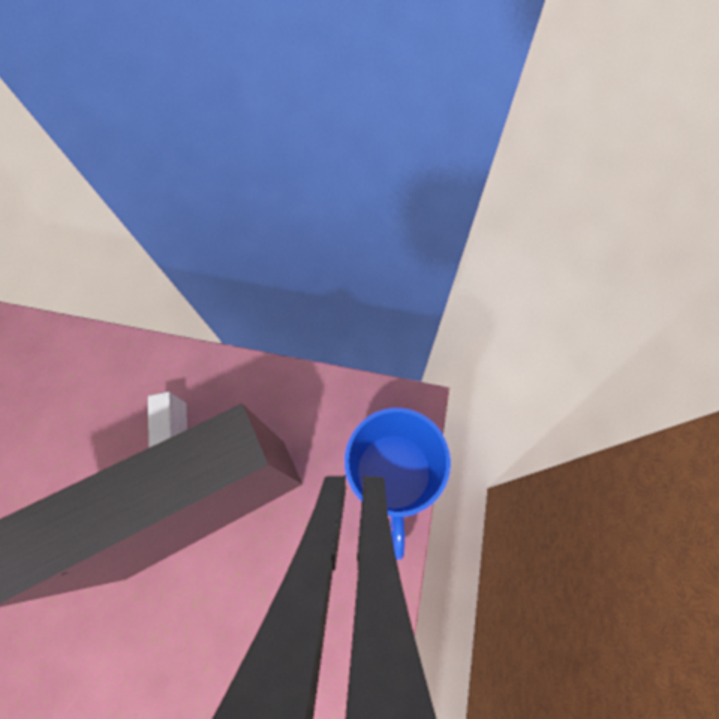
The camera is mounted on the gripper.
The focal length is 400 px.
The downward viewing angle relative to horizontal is 68°.
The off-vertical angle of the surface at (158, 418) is 90°.
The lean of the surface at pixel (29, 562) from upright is 90°.
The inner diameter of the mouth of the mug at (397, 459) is 9 cm.
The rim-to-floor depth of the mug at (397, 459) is 8 cm.
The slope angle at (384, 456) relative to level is 0°.
